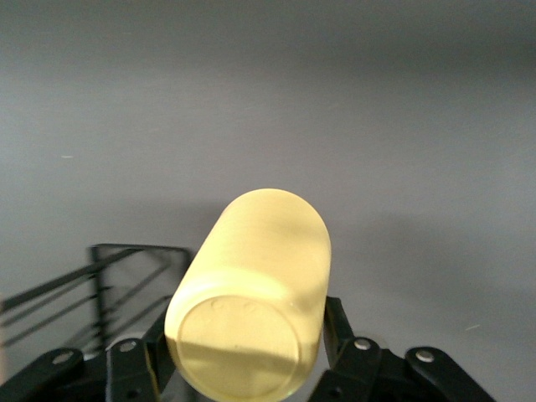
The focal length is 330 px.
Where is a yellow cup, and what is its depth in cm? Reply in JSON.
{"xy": [244, 316], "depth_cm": 10.9}
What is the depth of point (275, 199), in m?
0.167
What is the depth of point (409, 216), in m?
0.306
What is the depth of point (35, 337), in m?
0.453
